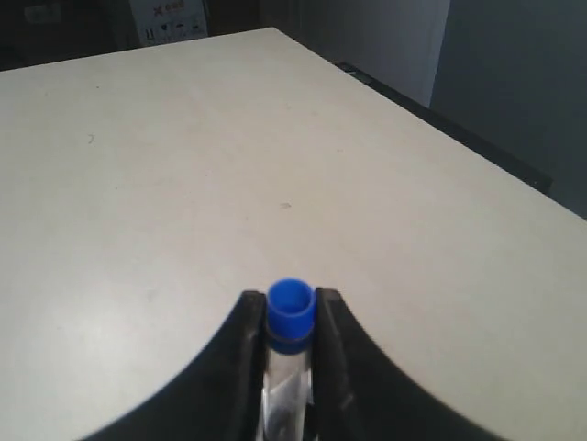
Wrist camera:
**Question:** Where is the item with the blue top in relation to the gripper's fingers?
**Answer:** Between the fingers

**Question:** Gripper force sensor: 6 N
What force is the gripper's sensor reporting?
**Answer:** The gripper's force sensor reports 6 N.

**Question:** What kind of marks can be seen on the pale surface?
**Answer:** A few small dark marks

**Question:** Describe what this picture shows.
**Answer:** A dark two-fingered gripper holds a clear object with a blue top over a pale, mostly bare surface, with dark grey shapes in the background.

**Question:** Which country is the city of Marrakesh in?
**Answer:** Marrakesh is in Morocco.

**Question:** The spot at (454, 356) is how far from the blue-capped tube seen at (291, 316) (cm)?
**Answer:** 18.6

